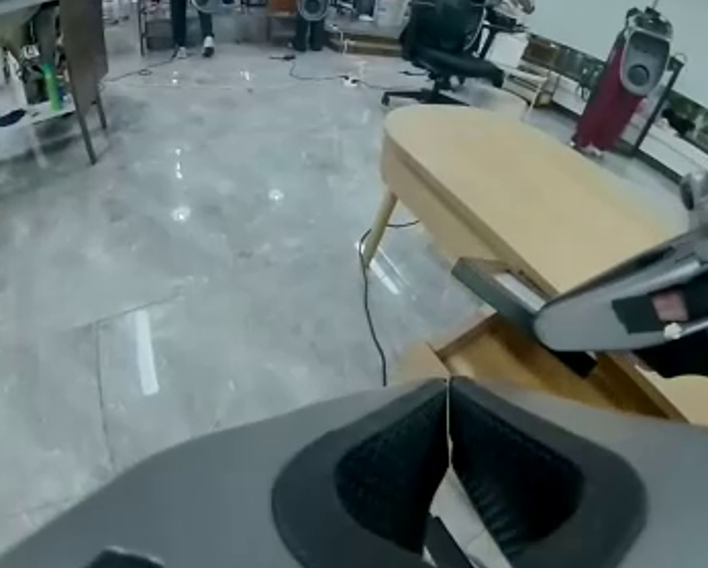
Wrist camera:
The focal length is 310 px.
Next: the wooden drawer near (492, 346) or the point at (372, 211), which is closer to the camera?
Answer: wooden drawer near (492, 346)
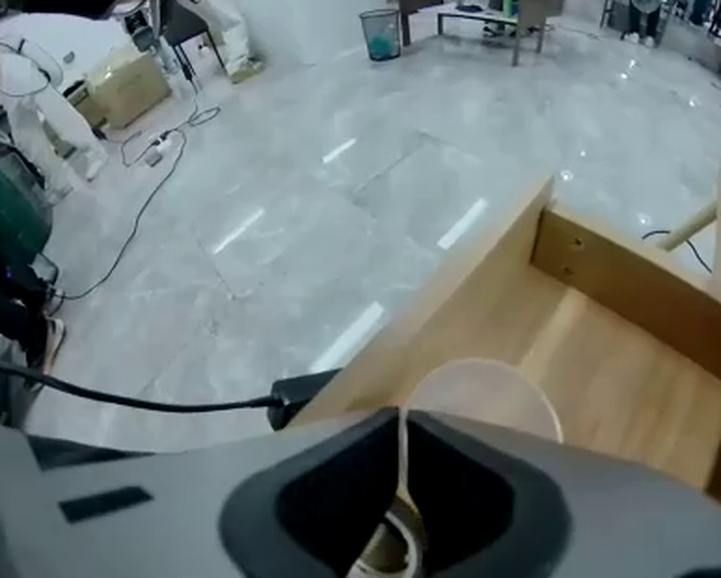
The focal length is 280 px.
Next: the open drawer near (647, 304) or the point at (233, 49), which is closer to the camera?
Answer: open drawer near (647, 304)
